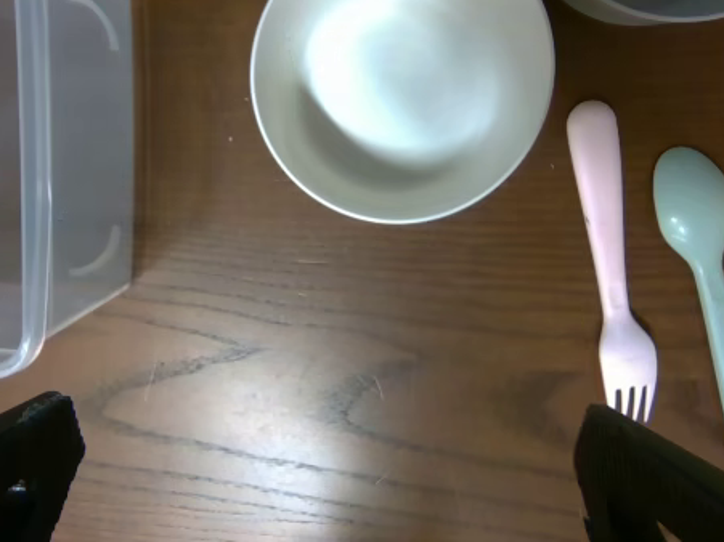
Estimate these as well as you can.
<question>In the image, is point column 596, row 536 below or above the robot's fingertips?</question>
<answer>below</answer>
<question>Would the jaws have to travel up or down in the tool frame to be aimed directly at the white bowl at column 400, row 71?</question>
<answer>up</answer>
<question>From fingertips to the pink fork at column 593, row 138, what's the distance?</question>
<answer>0.208 meters</answer>
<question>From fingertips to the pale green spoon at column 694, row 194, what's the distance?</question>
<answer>0.228 meters</answer>
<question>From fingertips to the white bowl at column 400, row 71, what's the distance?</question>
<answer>0.198 meters</answer>
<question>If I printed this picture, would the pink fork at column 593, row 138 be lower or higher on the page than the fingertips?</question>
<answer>higher</answer>
